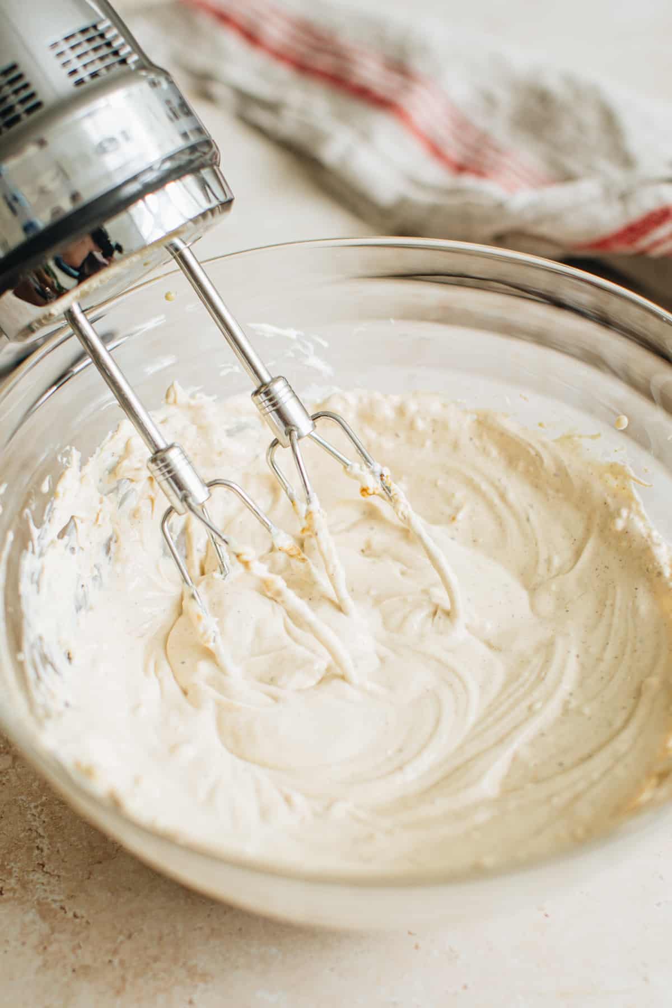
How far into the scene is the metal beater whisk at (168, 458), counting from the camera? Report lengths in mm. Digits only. 505
